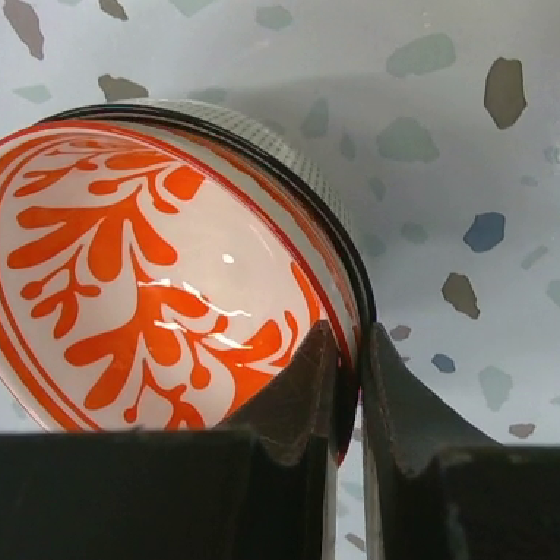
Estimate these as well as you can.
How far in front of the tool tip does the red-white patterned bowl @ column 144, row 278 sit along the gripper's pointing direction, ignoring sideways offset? About 33 millimetres.
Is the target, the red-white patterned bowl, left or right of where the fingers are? Looks like left.
